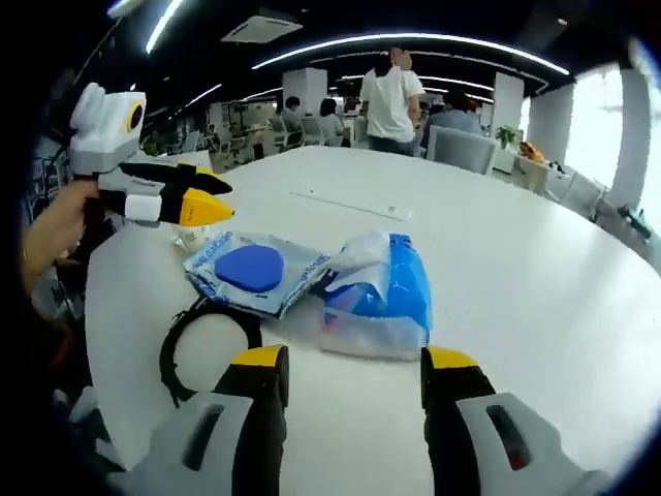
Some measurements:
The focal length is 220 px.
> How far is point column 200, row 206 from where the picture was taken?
Depth: 0.159 m.
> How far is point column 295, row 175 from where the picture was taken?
Depth: 0.648 m.
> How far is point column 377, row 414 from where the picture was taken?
Depth: 0.143 m.
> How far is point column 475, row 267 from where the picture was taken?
Depth: 0.294 m.
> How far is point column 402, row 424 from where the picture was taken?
Depth: 0.135 m.
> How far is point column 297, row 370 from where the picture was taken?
Depth: 0.177 m.
